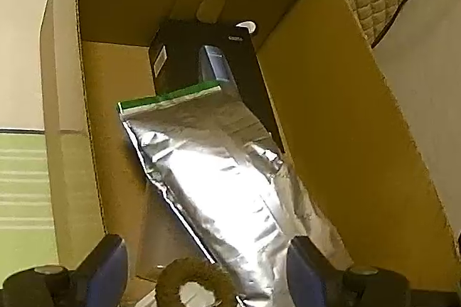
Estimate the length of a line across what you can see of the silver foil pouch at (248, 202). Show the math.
Physical size ≈ 7.8 cm
Edges: (196, 240), (293, 171)
Size in the image = √((293 − 196)² + (240 − 171)²) = 119 px
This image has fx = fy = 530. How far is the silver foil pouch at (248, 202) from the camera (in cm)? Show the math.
Distance = focal length × physical size / size in the image = 530 × 7.8 / 119 = 34.7 cm
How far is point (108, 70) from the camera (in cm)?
43.3
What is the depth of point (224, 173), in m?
0.336
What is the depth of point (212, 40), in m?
0.437
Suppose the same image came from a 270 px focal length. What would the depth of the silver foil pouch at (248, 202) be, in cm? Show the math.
Distance = focal length × physical size / size in the image = 270 × 7.8 / 119 = 17.7 cm
